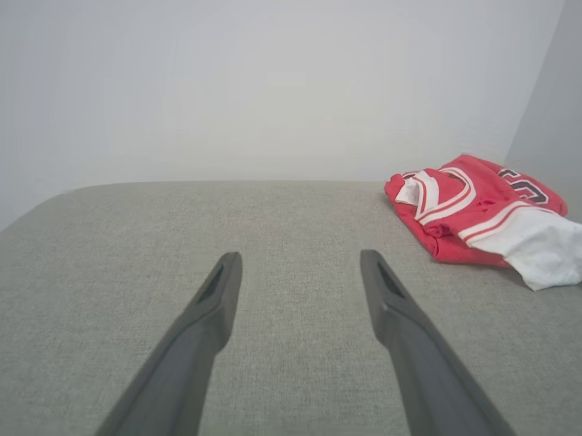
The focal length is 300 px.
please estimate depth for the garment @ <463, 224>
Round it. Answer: 0.28 m
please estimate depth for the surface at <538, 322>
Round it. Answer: 0.23 m
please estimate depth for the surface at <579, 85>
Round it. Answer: 0.58 m
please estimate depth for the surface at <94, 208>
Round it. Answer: 0.41 m
